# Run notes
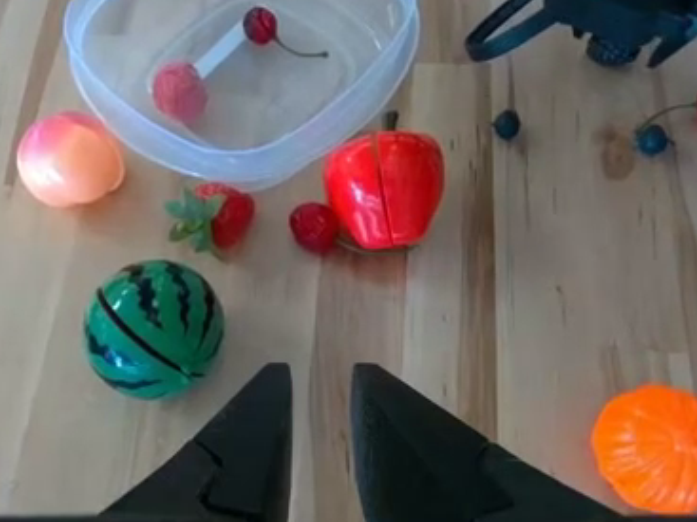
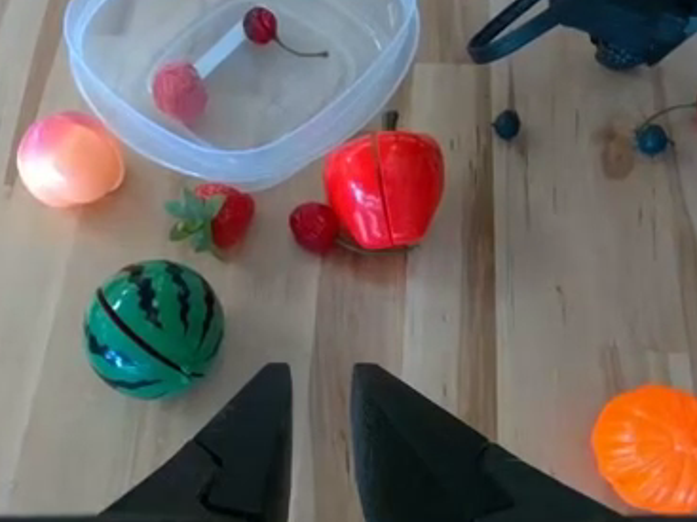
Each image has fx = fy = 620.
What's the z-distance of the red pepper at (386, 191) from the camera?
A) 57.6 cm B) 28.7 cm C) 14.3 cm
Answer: B)
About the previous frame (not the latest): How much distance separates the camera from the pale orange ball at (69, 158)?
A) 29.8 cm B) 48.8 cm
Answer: A)
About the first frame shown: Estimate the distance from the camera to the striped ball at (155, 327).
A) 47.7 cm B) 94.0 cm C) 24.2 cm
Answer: C)
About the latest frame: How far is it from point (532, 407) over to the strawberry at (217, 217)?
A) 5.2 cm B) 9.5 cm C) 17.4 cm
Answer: C)
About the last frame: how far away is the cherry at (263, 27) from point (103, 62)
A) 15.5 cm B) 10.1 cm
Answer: B)
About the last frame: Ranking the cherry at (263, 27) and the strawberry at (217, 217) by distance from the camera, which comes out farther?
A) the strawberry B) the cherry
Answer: B)
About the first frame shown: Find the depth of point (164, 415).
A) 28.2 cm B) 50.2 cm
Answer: A)
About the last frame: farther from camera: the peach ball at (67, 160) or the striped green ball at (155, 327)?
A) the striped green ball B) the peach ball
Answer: B)
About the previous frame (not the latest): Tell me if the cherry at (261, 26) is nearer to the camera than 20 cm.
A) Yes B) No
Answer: B)
